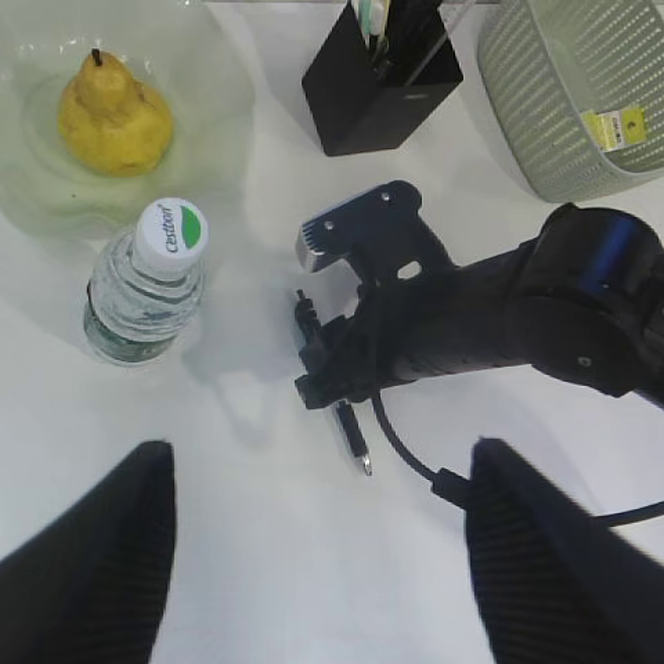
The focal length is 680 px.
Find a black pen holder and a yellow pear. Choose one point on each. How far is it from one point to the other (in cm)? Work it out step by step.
Black pen holder: at (379, 90), depth ≈ 48.2 cm
Yellow pear: at (114, 118), depth ≈ 43.8 cm
Gap across the image ≈ 17.8 cm
Depth gap = 48.2 − 43.8 = 4.4 cm
Distance = √(gap across the image² + depth gap²) = √(17.8² + 4.4²) = 18.3 cm
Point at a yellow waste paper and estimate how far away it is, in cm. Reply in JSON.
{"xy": [621, 126], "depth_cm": 66.1}
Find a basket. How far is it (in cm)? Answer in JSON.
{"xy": [559, 83], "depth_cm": 56.2}
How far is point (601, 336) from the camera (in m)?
0.271
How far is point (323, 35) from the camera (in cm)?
60.5
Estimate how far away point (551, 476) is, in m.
0.561
